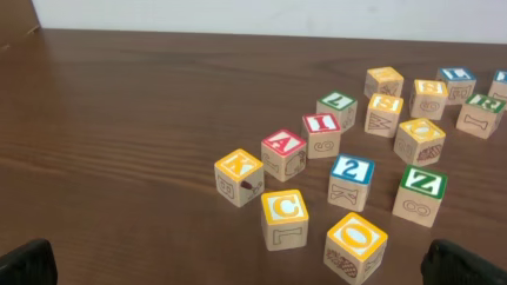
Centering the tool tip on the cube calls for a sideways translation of 0.042 m right.
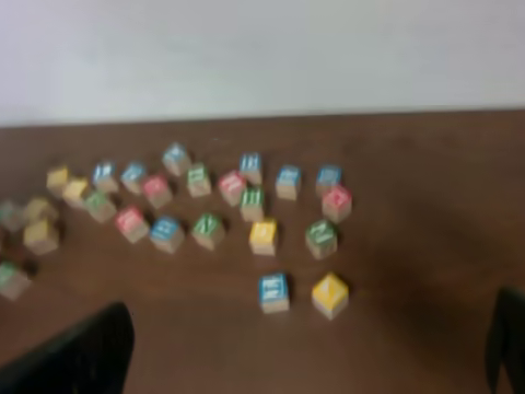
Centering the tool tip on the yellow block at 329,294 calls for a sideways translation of 0.027 m right.
